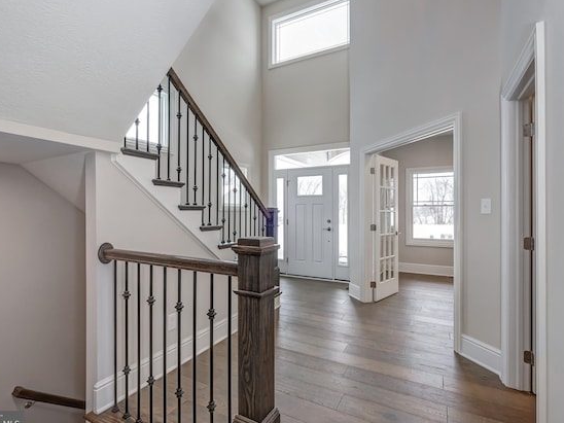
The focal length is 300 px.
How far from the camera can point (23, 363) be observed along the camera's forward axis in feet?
7.84

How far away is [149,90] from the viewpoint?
170 cm

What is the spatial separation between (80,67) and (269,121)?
445 cm

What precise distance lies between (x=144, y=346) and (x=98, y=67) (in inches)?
69.3

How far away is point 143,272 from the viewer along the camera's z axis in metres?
2.07

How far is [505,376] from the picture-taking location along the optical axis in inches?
78.4

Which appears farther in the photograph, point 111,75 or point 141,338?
point 141,338

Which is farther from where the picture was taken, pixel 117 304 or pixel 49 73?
pixel 117 304

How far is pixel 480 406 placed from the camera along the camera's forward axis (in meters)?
1.79

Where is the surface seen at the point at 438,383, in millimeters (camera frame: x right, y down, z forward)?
(1076, 1177, 2034)

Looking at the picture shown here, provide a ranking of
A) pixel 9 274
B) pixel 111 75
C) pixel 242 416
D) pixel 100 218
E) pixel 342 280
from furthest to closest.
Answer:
pixel 342 280 → pixel 9 274 → pixel 100 218 → pixel 111 75 → pixel 242 416

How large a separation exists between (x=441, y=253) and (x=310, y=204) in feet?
8.49

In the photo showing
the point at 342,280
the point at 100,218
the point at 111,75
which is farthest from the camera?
the point at 342,280

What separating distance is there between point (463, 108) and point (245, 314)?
2.41 m

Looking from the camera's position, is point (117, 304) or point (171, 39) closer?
point (171, 39)

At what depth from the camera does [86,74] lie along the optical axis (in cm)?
140

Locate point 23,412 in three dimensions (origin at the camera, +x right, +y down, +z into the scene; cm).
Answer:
(-205, 159, 235)

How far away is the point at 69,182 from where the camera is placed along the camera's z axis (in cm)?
221

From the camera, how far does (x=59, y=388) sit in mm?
2615

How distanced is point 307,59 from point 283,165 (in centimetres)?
187

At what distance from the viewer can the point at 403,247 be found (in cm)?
587

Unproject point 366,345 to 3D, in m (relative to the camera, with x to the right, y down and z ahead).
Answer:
(0.75, 1.17, 2.61)

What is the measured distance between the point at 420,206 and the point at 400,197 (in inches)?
15.6
